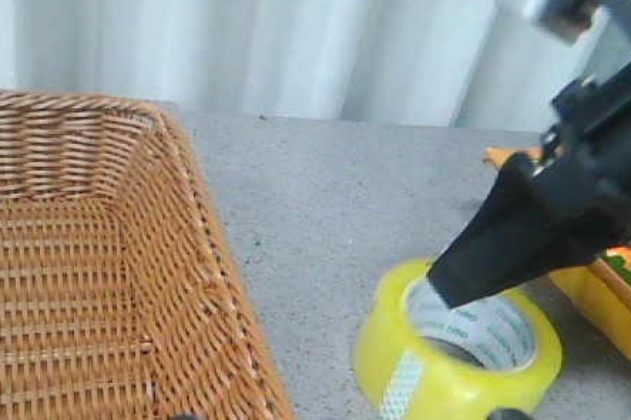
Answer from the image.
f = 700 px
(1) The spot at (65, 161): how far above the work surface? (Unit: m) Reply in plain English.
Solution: It's 0.036 m up.
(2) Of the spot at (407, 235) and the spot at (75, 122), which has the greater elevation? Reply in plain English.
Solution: The spot at (75, 122) is higher.
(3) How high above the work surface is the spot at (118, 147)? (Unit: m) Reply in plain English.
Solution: Its height is 0.048 m.
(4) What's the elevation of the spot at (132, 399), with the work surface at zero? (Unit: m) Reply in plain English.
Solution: It's 0.016 m up.
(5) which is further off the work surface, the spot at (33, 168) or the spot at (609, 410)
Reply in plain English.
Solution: It's the spot at (33, 168).
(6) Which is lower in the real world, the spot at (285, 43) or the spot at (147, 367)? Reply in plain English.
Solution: It's the spot at (147, 367).
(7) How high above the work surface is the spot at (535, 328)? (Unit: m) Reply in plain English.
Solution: Its height is 0.045 m.
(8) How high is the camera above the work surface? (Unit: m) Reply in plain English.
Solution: It's 0.285 m up.
